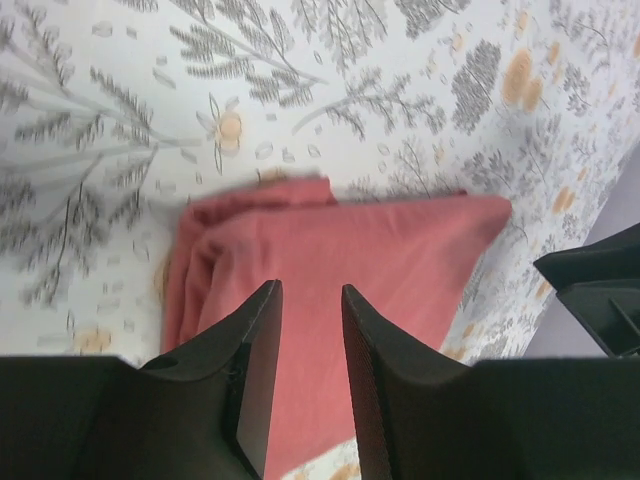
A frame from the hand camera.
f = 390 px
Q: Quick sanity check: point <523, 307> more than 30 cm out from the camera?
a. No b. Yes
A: b.
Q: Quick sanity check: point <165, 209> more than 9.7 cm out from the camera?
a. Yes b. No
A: a.
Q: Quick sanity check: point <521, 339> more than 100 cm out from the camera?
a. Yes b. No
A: b.
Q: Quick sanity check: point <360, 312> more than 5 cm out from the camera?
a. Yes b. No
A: a.
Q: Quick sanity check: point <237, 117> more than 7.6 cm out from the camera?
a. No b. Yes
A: b.
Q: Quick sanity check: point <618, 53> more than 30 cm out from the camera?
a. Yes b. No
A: a.
